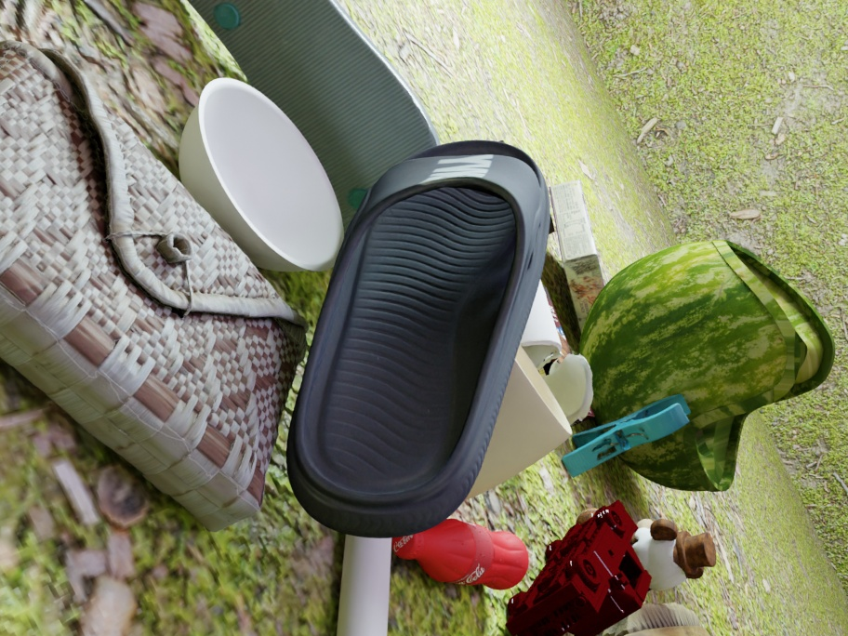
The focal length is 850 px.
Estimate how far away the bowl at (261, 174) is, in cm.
45.3
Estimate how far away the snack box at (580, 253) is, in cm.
101.7
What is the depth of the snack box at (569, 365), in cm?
82.3
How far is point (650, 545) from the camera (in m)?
0.681
